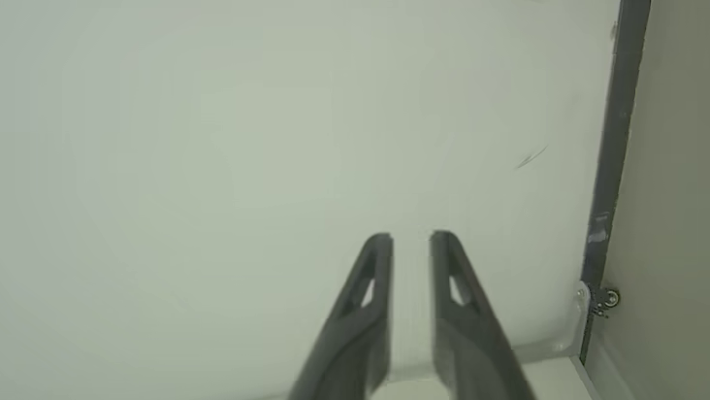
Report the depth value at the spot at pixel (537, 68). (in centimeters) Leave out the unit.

68.7

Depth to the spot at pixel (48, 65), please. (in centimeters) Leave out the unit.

63.1

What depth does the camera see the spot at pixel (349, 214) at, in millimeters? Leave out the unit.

797

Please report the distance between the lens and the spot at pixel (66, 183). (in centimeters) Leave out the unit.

72.5

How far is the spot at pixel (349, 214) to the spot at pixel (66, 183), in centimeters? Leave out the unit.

42.1

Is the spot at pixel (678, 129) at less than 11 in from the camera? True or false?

False.

